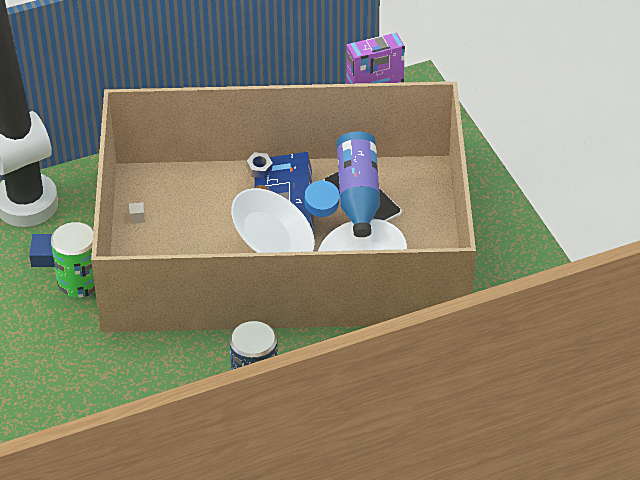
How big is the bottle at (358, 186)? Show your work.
True size ≈ 18.4 cm
Endpoints: (355, 132), (362, 237)
Size in pixels = √((362 − 355)² + (237 − 132)²) = 105 px
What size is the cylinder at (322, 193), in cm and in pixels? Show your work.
True size ≈ 6.1 cm
Endpoints: (322, 181), (322, 216)
Size in pixels = 216 − 181 = 35 px
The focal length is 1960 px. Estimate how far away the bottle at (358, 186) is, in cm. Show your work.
Distance = focal length × true size ÷ size in pixels = 1960 × 18.4 ÷ 105 = 343.5 cm
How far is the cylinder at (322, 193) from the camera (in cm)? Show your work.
Distance = focal length × true size ÷ size in pixels = 1960 × 6.1 ÷ 35 = 341.6 cm
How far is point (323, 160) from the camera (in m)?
3.450
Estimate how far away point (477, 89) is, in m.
4.738
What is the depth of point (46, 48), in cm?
360.3
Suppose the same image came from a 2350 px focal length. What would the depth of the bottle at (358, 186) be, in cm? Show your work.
Distance = focal length × true size ÷ size in pixels = 2350 × 18.4 ÷ 105 = 411.8 cm
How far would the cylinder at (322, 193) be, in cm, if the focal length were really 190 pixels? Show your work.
Distance = focal length × true size ÷ size in pixels = 190 × 6.1 ÷ 35 = 33.1 cm
